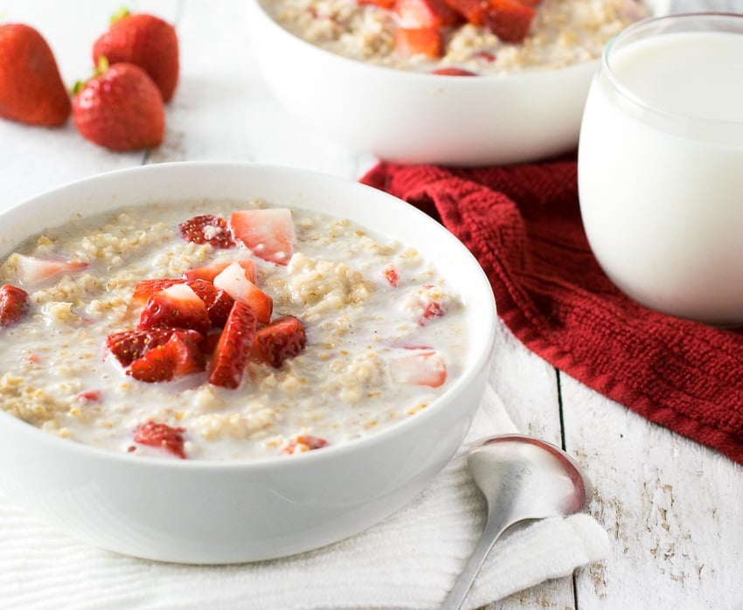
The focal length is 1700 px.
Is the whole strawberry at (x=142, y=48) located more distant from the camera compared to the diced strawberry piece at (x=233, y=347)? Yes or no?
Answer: Yes.
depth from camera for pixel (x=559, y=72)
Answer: In camera coordinates, pixel (x=559, y=72) has a depth of 0.61 m.
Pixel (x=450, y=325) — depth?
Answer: From the viewpoint of this photo, pixel (x=450, y=325) is 0.49 m away.
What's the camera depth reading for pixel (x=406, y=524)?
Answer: From the viewpoint of this photo, pixel (x=406, y=524) is 0.46 m away.
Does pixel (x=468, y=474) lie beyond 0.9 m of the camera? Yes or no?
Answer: No.
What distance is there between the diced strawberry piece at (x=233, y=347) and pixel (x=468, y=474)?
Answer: Measured point to point, the diced strawberry piece at (x=233, y=347) and pixel (x=468, y=474) are 0.08 m apart.
